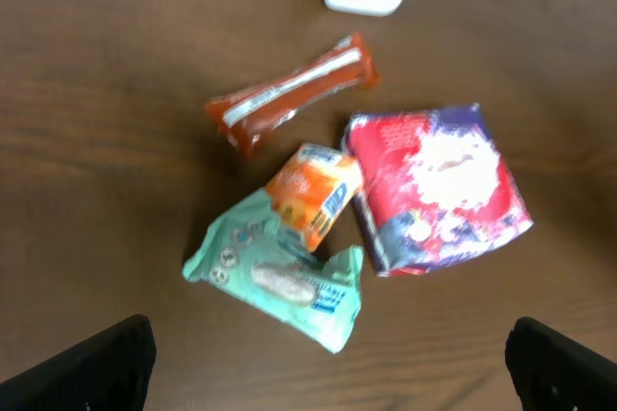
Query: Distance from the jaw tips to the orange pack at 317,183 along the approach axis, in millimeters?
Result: 169
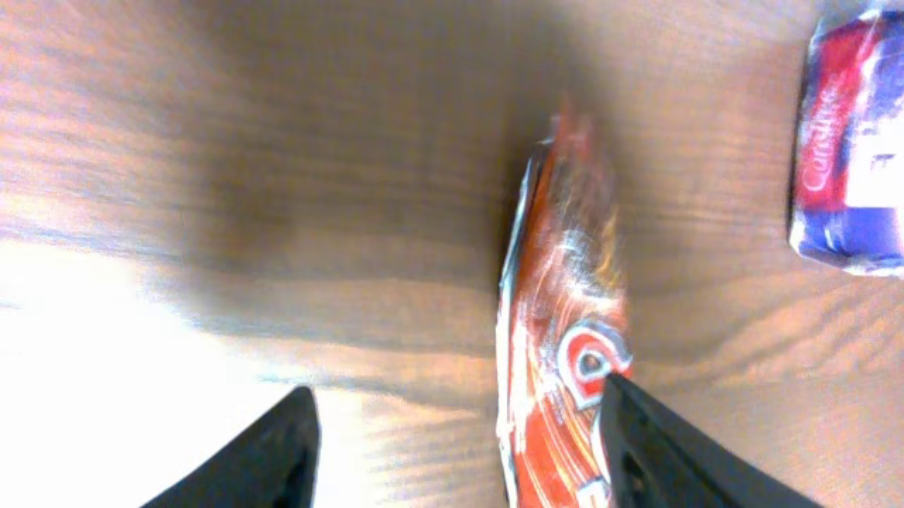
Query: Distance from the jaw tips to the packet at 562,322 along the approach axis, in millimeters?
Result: 61
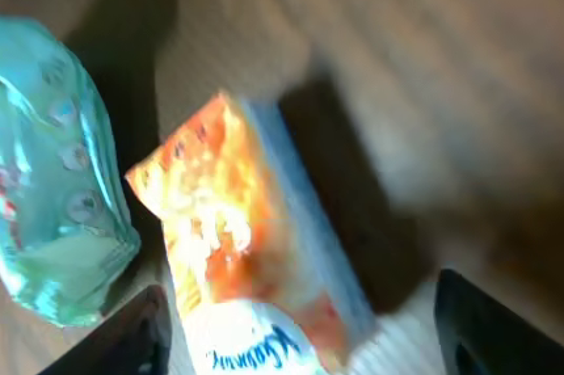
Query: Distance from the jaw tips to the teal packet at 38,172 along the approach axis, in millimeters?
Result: 57
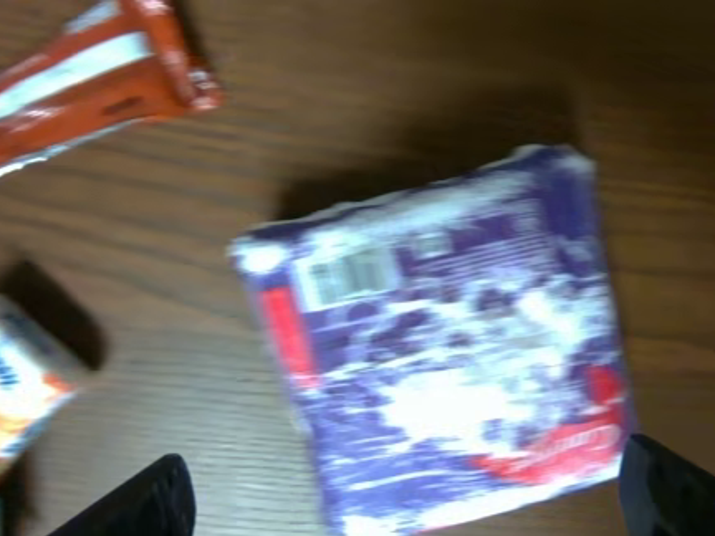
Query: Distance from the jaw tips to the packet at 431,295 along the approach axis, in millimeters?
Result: 97
